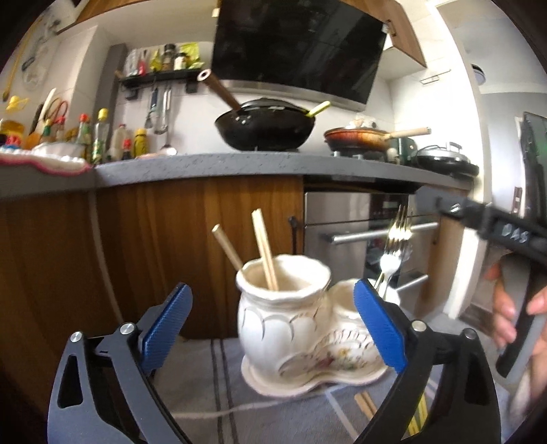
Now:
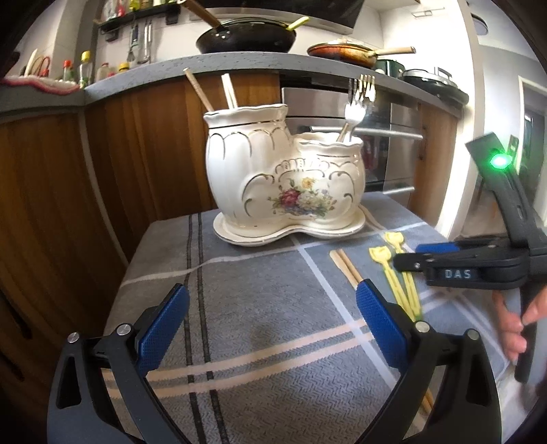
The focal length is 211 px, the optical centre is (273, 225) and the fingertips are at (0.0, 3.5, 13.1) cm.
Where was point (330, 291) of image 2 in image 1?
[354, 433]
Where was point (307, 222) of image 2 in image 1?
[337, 372]
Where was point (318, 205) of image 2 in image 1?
[350, 366]
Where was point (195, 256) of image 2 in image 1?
[224, 398]
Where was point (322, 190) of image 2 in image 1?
[356, 357]
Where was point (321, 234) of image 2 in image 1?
[349, 383]
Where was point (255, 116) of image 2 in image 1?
[299, 303]
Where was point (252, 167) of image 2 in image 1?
[292, 349]
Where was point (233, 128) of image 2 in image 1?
[274, 310]
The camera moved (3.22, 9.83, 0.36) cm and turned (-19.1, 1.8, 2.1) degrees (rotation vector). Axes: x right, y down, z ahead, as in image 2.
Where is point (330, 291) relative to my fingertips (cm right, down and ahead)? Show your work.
Same point in image 1: (354, 433)
Lens distortion: too large to triangulate
Estimated depth ≈ 18.1 cm
Right of the camera ≈ 5.2 cm
Down from the camera ≈ 6.0 cm
From the fingertips = (right, down, depth) − fingertips = (5.2, 6.0, 18.1) − (0.0, 3.5, 13.1) = (5.2, 2.5, 5.0) cm
Between the fingers? no
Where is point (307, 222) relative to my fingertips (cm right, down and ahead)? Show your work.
Same point in image 1: (337, 372)
Lens distortion: too large to triangulate
Estimated depth ≈ 23.2 cm
Right of the camera = (x − centre x) × depth ÷ focal length = (307 − 273) × 23.2 ÷ 211 = 3.7 cm
Down from the camera = (y − centre y) × depth ÷ focal length = (222 − 225) × 23.2 ÷ 211 = -0.3 cm
From the fingertips = (right, down, depth) − fingertips = (3.7, -0.3, 23.2) − (0.0, 3.5, 13.1) = (3.7, -3.8, 10.1) cm
Between the fingers? no
